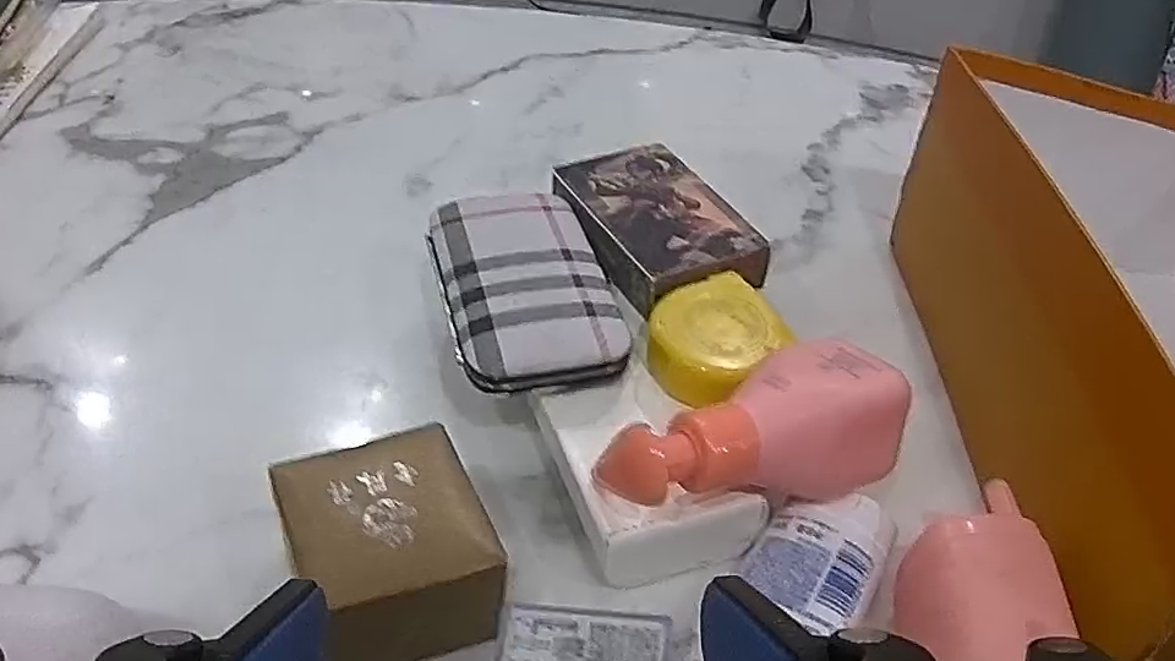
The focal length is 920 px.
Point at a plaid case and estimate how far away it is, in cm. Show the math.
Position in the image: (526, 291)
Opposite edges: (446, 314), (603, 270)
Size in pixels = sqrt((603 - 446)^2 + (314 - 270)^2) = 163 px
Actual size ≈ 6.2 cm
Distance = focal length * actual size / size in pixels = 920 * 6.2 / 163 = 35.0 cm
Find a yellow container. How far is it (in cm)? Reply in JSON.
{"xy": [716, 326], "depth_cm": 32.0}
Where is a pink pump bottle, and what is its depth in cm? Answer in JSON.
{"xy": [788, 420], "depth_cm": 27.3}
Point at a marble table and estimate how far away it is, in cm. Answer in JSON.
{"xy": [201, 249], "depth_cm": 42.6}
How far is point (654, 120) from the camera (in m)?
0.54
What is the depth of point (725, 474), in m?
0.27
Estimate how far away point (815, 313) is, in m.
0.41
